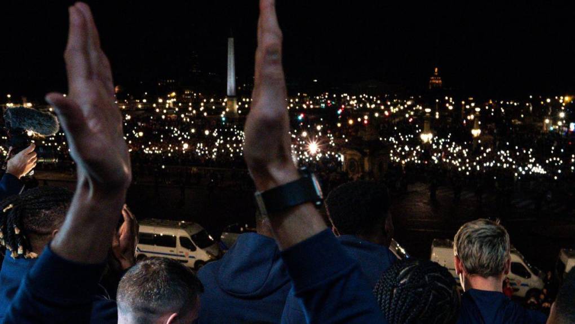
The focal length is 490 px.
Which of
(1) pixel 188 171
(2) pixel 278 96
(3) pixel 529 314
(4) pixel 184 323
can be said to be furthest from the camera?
(1) pixel 188 171

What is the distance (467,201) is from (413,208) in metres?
3.33

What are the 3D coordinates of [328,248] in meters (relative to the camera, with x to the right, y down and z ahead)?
(0.10, 0.21, 1.21)

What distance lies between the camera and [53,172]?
3462cm

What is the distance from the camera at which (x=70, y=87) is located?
1262 millimetres

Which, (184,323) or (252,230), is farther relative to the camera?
(252,230)

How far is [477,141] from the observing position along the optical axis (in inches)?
1561

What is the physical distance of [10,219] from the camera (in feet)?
8.40

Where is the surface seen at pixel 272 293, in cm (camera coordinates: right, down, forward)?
(-9, 79, 296)

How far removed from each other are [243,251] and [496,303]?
148 centimetres

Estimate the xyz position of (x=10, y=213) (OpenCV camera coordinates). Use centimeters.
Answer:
(-146, 27, 260)

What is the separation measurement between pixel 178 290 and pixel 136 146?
133 feet

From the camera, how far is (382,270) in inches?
106

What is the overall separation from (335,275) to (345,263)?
0.05 metres

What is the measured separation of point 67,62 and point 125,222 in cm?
266

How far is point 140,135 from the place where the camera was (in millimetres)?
45875

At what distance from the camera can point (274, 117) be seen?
1163 millimetres

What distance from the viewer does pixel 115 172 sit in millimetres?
1280

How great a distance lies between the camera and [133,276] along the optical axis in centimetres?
233

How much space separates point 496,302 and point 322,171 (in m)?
26.2

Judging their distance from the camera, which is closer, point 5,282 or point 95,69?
point 95,69

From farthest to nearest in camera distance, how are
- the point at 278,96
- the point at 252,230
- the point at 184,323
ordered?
the point at 252,230 → the point at 184,323 → the point at 278,96
